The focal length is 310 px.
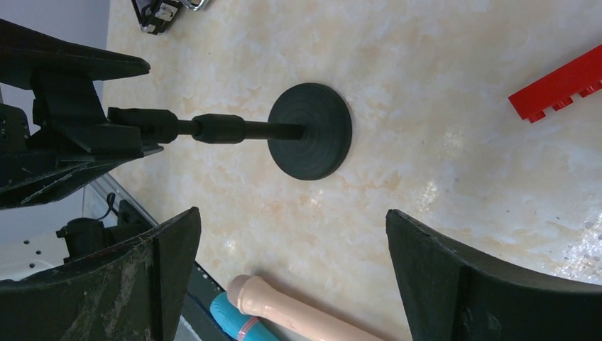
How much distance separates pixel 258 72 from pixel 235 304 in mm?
301

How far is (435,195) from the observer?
281 millimetres

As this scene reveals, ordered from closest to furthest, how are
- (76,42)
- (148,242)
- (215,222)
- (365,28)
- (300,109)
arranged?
(148,242) → (365,28) → (300,109) → (215,222) → (76,42)

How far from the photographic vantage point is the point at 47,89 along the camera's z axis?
0.155 m

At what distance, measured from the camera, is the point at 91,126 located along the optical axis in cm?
15.3

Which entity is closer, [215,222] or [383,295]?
[383,295]

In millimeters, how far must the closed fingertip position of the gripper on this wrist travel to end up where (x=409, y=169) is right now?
181

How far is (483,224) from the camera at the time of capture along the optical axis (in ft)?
0.849

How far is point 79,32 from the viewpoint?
64.5 centimetres

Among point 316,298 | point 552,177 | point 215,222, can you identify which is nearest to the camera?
point 552,177

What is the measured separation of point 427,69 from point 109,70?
247 millimetres

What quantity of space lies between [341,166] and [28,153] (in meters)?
0.259

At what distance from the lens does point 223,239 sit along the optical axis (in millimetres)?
472

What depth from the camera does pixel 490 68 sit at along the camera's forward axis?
24.5 centimetres

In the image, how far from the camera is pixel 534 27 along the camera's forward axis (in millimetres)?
227

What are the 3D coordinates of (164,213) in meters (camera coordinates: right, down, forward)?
(-0.256, 0.076, 0.571)

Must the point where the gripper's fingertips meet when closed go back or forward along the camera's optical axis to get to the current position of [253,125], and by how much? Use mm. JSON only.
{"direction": "forward", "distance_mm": 128}

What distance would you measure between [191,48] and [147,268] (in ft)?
1.501

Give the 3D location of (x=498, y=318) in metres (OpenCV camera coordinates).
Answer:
(0.043, 0.032, 0.066)

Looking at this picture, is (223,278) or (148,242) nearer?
(148,242)

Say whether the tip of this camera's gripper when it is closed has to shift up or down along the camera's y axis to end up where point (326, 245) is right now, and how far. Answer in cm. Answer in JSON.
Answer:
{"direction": "down", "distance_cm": 6.4}

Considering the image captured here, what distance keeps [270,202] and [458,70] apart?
259 mm

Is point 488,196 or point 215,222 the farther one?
point 215,222

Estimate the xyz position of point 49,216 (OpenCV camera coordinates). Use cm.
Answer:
(-62.8, 10.9, 75.6)

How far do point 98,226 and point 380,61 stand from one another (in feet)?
1.755

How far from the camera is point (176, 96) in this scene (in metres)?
0.512

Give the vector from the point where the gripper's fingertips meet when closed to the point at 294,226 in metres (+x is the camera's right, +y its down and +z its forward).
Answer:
(-0.004, 0.046, 0.235)
